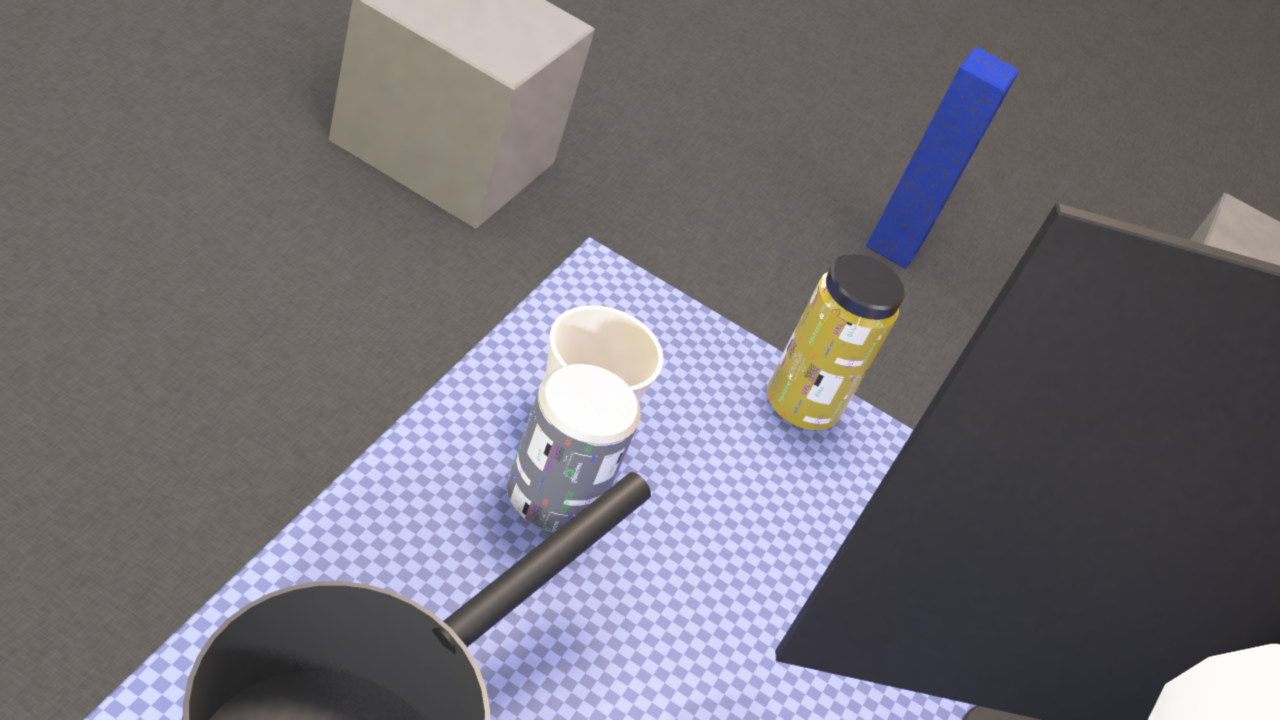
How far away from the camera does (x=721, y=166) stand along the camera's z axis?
2.71 m

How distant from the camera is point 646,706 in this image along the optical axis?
38.84 inches

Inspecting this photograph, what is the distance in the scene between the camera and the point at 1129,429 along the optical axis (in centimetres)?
73.0

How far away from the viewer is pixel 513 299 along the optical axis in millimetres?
2302

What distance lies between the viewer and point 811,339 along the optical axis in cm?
115.8

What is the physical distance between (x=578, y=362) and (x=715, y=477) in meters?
0.14

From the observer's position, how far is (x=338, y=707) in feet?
3.01

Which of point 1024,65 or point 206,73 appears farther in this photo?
point 1024,65

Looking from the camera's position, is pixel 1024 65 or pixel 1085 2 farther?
pixel 1085 2

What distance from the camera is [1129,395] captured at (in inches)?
28.10

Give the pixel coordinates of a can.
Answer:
(571, 444)

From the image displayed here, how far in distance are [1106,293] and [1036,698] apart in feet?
1.09

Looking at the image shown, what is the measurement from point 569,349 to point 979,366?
483 mm

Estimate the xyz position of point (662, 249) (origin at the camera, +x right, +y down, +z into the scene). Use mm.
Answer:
(39, -189, 2494)

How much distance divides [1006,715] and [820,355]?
30.6 centimetres

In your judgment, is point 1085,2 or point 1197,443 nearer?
point 1197,443

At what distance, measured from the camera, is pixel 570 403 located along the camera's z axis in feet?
3.31

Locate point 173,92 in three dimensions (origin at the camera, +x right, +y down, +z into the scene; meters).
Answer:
(-0.774, -0.444, 2.415)
